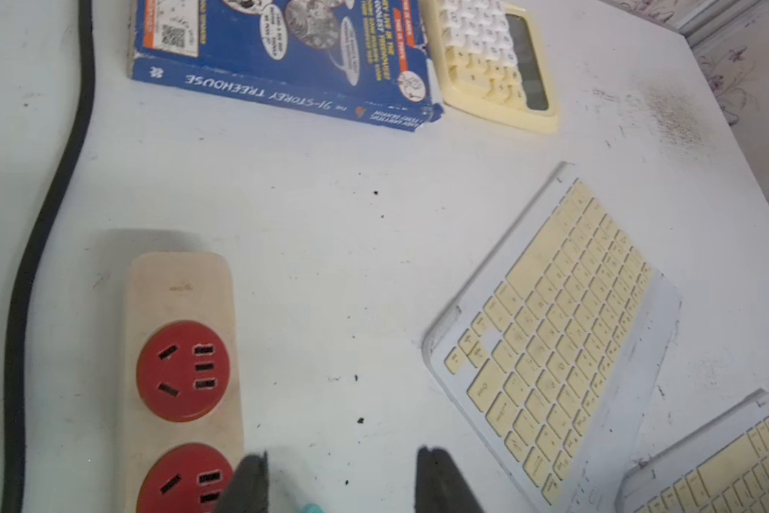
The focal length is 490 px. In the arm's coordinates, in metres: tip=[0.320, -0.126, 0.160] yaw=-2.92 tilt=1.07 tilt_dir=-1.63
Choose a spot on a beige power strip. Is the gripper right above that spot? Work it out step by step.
Beige power strip: at (180, 366)
Going straight down, the gripper lands at: (196, 496)
Error right in the image ≈ -0.019 m
Error up in the image ≈ 0.042 m
Image right, in the arm's axes = (cos(yaw), sin(yaw)) = (cos(-2.92), sin(-2.92)) = (-0.976, -0.220)
Image up, in the arm's axes = (-sin(yaw), cos(yaw)) = (0.220, -0.976)
Move = error right * image right + error up * image up = -0.019 * (-0.976, -0.220) + 0.042 * (0.220, -0.976) = (0.028, -0.037) m
New position = tip + move = (0.320, -0.126) + (0.028, -0.037) = (0.348, -0.163) m
Length of the move = sqrt(0.028^2 + (-0.037)^2) = 0.046 m
Lined up (within 0.02 m)? 0.046 >= 0.02, so no
